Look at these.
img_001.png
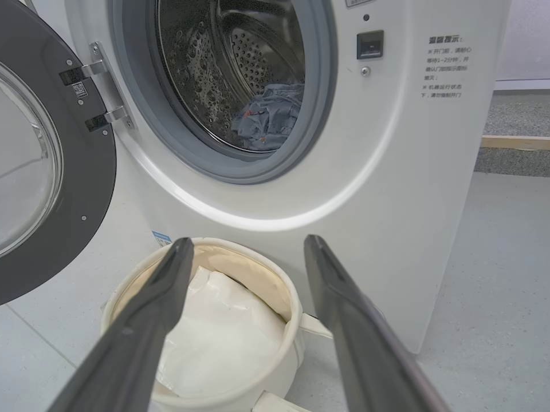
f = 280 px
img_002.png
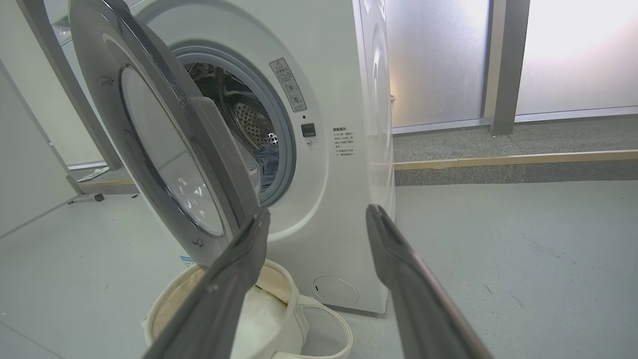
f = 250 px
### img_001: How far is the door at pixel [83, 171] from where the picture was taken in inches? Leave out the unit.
17.7

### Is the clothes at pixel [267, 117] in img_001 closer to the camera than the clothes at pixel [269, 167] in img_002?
Yes

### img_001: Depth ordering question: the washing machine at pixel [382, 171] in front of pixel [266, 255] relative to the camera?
Yes

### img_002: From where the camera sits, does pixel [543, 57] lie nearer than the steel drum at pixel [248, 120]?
No

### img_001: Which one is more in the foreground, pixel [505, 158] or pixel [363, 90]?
pixel [363, 90]

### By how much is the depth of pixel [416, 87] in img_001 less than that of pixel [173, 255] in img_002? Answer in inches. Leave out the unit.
30.2

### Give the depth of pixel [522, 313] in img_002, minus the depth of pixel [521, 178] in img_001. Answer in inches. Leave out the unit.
-12.6

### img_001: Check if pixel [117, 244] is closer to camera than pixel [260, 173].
No

